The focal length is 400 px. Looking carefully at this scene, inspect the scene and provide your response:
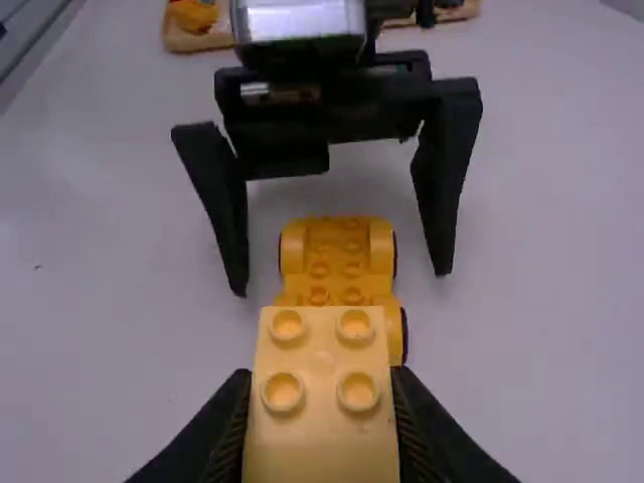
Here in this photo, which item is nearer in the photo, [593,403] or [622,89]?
[593,403]

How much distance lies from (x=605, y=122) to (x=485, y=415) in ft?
0.879

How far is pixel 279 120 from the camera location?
19.6cm

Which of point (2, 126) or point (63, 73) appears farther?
point (63, 73)

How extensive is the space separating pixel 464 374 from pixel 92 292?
0.652ft

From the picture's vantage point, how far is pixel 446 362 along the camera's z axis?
182 mm

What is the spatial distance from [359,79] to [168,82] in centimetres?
27.9

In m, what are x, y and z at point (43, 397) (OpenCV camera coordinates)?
(-0.128, 0.069, 0.178)

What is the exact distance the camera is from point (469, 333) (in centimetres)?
19.1

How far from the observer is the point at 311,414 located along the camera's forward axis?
0.281 feet

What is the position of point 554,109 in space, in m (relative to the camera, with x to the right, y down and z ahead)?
(0.191, -0.113, 0.322)

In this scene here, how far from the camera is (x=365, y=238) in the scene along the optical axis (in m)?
0.203

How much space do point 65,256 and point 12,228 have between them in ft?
0.173

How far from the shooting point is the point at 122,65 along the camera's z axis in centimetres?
41.6

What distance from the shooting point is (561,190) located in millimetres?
256

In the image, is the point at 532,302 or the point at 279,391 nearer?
the point at 279,391

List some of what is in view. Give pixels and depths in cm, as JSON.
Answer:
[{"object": "block", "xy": [323, 433], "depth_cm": 8.3}]

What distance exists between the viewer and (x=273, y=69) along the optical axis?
15.4 centimetres
